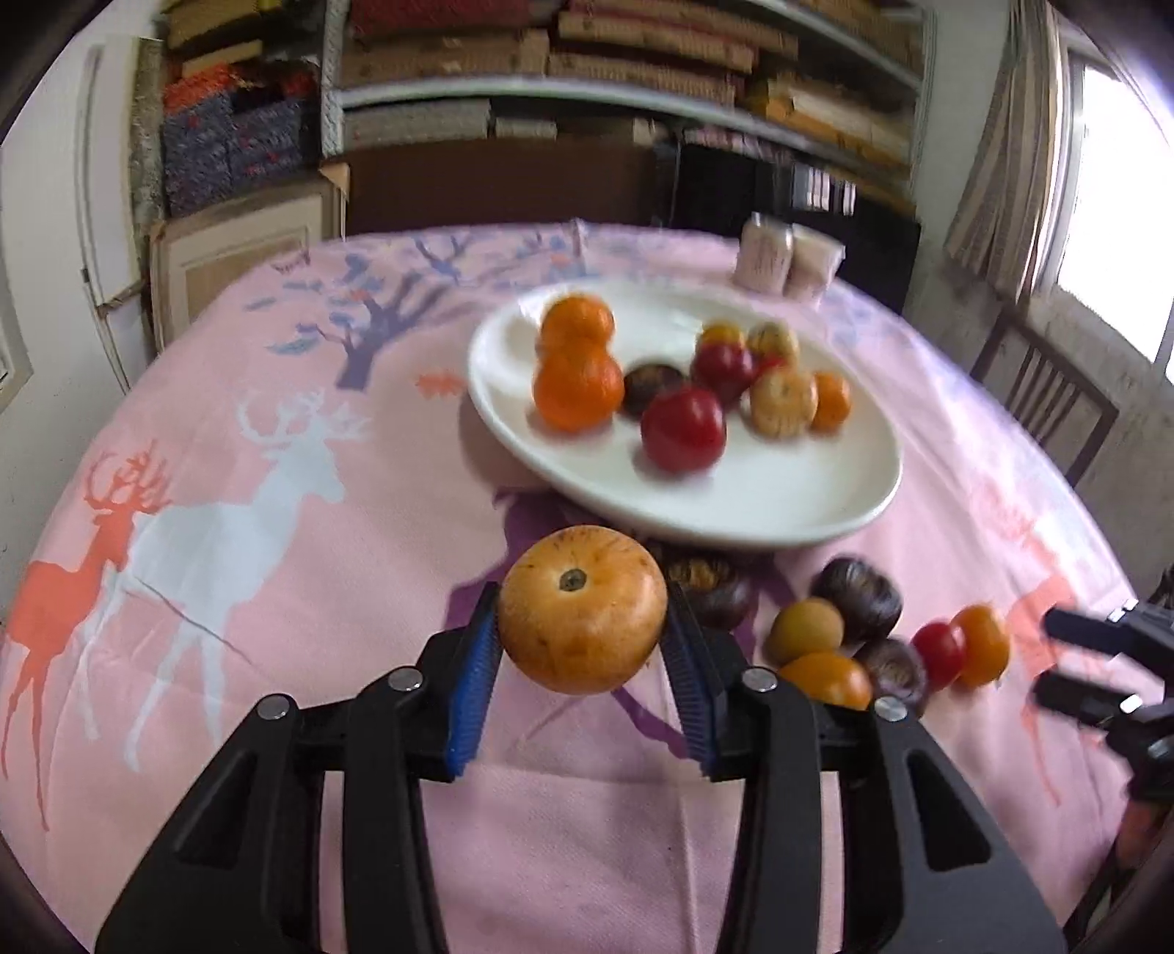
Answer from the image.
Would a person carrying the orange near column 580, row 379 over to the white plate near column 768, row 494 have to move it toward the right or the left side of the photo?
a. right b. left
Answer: a.
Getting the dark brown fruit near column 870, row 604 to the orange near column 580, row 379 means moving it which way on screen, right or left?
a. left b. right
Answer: a.
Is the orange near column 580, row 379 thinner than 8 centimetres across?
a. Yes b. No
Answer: a.
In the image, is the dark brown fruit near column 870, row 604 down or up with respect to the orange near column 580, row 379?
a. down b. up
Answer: a.
